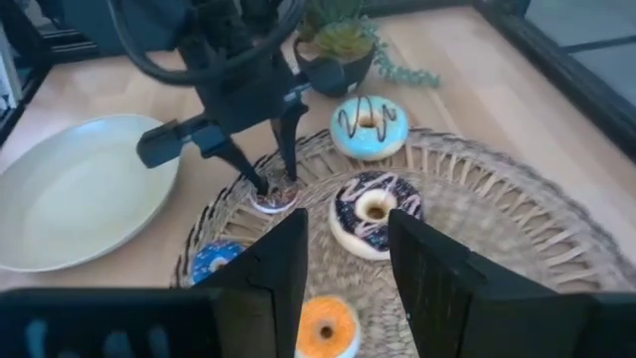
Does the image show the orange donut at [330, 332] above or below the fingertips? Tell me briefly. In the image, the orange donut at [330, 332] is below the fingertips.
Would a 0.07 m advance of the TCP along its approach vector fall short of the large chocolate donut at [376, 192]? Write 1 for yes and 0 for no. 1
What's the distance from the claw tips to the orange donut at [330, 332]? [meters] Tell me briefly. About 0.149 m from the orange donut at [330, 332].
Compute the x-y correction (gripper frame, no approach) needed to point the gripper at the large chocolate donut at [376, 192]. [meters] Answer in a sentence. Move 0.042 m right and 0.053 m down.
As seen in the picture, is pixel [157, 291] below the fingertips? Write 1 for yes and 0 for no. 1.
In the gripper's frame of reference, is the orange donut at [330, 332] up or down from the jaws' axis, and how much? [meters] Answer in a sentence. Move 0.126 m down.
